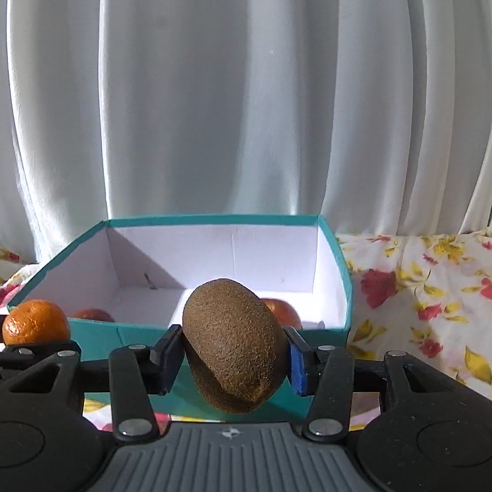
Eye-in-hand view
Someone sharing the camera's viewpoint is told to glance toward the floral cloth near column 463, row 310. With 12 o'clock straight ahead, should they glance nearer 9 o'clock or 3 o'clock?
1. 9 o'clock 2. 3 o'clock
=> 2.
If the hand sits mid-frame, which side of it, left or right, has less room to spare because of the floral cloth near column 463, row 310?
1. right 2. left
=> 1.
